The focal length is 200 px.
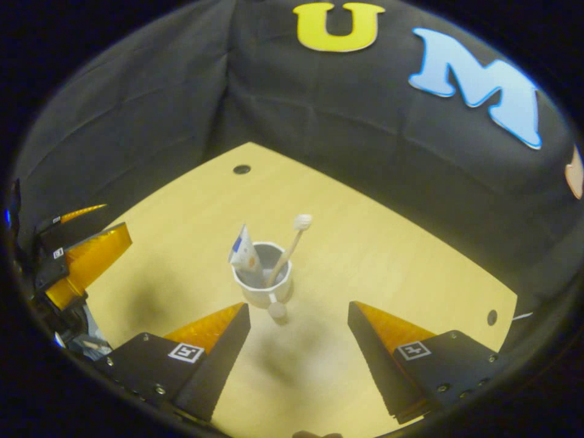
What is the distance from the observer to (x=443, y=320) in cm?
27.3

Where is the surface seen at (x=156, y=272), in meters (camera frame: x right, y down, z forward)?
(-0.308, 0.132, 0.346)

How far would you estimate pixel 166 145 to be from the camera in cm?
86.0

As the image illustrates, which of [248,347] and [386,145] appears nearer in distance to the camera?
[248,347]

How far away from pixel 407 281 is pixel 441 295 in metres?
0.104

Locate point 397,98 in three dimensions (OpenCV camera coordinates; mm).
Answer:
(270, -362, 362)

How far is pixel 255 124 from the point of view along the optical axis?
2.538ft

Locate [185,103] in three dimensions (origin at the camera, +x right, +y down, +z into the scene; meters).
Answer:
(-0.584, -0.712, 0.764)

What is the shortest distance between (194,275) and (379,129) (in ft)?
2.025

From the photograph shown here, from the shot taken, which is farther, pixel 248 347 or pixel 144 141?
pixel 144 141

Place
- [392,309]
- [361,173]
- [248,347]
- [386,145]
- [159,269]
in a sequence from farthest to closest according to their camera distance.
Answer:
1. [361,173]
2. [386,145]
3. [159,269]
4. [392,309]
5. [248,347]

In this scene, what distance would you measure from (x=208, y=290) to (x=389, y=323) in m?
0.340

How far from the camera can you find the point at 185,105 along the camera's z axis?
770mm

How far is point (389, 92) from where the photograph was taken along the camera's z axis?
0.367 meters

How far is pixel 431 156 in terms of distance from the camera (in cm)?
38.7

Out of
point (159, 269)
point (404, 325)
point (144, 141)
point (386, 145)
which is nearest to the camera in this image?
point (404, 325)

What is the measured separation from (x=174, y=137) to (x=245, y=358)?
1.165 meters

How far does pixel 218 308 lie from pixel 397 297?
1.168 feet

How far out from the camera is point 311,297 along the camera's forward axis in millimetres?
338

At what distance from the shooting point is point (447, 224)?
1.432 ft

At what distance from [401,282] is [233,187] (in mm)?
514

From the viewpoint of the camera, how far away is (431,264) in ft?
1.239
